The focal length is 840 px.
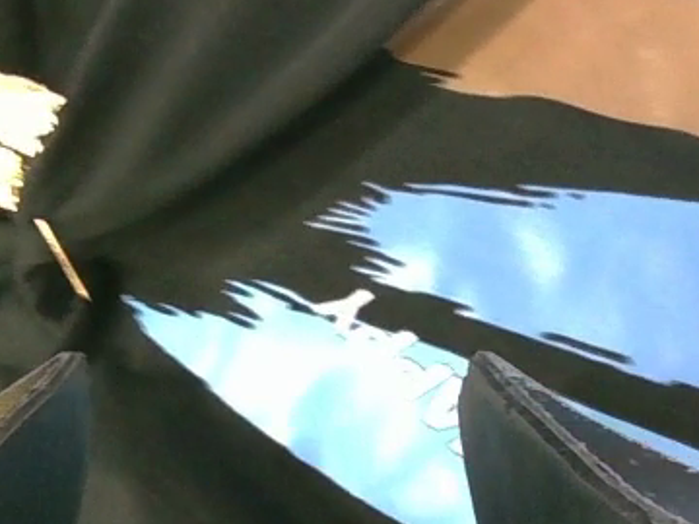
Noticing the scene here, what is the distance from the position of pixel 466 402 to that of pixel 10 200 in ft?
0.342

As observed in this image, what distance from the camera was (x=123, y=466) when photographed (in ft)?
0.621

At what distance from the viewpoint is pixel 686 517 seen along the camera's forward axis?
78mm

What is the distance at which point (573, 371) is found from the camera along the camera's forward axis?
17.9 cm

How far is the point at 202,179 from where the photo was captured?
7.76 inches

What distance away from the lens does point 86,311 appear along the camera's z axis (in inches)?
8.35

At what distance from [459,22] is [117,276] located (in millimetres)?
107

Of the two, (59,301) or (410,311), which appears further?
(59,301)

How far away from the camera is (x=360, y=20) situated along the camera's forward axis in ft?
0.656

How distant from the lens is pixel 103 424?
0.642 ft

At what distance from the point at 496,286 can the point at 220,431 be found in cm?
7.1

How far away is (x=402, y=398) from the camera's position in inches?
7.36

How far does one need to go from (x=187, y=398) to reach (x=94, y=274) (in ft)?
0.146

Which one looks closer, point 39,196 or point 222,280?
point 39,196

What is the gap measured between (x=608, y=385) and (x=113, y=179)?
0.113 m

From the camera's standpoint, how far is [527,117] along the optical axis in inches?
7.71

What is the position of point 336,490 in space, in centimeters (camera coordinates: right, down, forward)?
(-0.3, 5.0, 18.5)

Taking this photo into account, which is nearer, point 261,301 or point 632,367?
point 632,367

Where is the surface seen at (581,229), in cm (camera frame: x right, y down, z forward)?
(5.0, -0.7, 18.6)

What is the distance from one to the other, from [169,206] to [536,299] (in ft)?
0.311

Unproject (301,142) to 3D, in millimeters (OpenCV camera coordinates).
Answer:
(-12, -30, 210)
